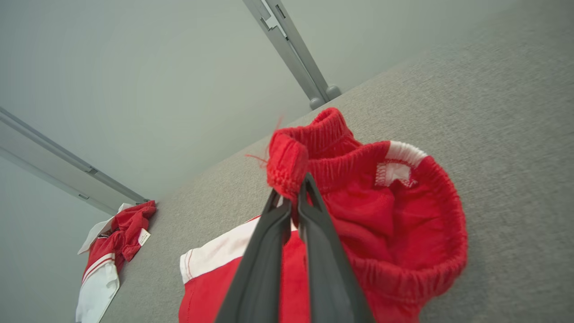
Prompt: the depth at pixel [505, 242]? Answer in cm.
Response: 12.3 cm.

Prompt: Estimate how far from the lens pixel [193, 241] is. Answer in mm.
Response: 301 mm.

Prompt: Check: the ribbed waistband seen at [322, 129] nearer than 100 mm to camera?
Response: Nope.

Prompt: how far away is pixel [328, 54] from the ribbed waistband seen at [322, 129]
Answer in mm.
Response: 498 mm.

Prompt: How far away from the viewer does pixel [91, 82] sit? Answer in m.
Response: 0.617 m.

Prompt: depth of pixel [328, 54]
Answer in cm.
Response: 56.4 cm.

